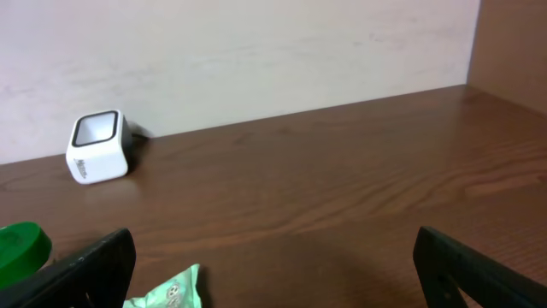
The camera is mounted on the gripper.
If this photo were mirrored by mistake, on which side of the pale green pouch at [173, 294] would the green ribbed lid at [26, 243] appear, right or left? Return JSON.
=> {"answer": "right"}
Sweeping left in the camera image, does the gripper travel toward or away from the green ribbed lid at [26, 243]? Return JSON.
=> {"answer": "toward"}
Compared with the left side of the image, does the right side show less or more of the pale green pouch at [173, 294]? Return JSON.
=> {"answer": "less"}
